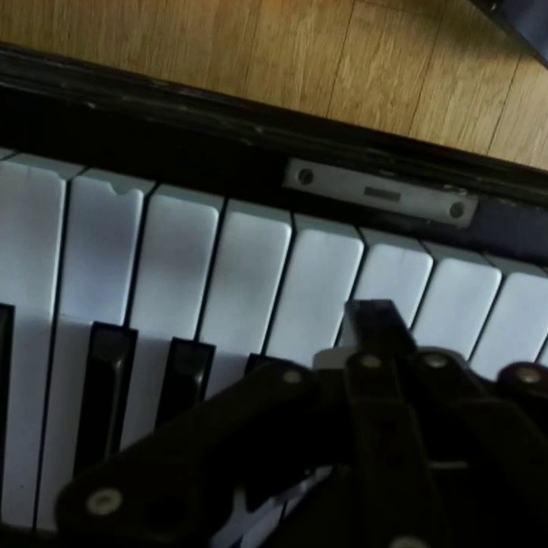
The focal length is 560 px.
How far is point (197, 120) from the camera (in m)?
0.190
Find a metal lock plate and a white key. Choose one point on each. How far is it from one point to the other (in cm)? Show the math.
Metal lock plate: pixel (379, 191), depth ≈ 19.4 cm
White key: pixel (393, 266), depth ≈ 18.2 cm
Offset in the image plane ≈ 2.6 cm
Depth offset = 19.4 - 18.2 = 1.2 cm
Distance = √(offset in the image plane² + depth offset²) = √(2.6² + 1.2²) = 2.9 cm
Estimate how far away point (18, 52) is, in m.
0.206
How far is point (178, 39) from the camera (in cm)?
81.4
